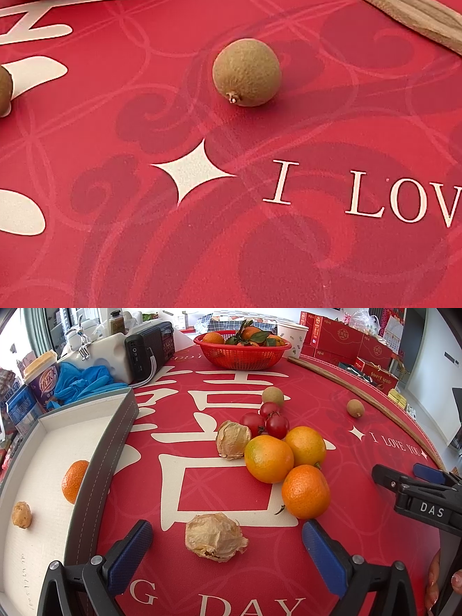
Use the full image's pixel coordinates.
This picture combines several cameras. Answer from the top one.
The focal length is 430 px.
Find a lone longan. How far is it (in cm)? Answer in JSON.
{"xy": [247, 72], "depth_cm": 15.0}
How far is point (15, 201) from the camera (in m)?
0.14
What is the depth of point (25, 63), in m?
0.19
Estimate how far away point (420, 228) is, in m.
0.14
